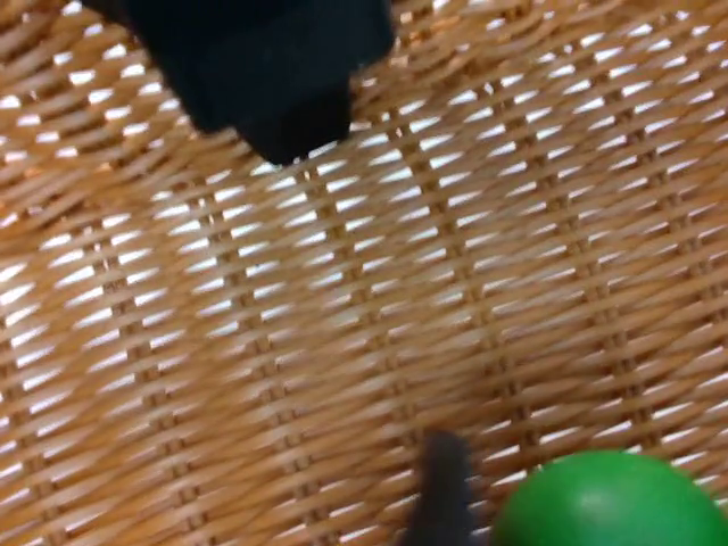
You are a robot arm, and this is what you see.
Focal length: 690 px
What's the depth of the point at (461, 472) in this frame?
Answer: 10.1 cm
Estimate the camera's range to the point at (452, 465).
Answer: 10.2 cm
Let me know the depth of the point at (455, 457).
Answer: 10.6 cm
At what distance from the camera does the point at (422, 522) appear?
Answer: 8.8 cm
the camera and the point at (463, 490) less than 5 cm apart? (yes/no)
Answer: no
